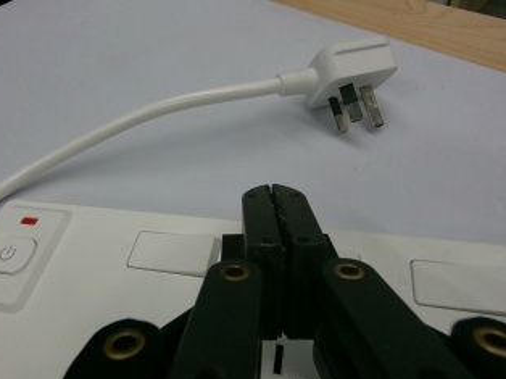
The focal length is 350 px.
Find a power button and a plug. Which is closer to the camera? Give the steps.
Power button: at (7, 254), depth ≈ 12.0 cm
Plug: at (352, 66), depth ≈ 15.2 cm
Depths: 12.0 < 15.2
Closer to the camera: power button
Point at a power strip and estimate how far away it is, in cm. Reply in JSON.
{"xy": [71, 268], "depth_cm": 11.6}
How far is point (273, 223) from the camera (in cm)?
8.5
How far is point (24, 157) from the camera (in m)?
0.19
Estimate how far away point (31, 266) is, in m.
0.12
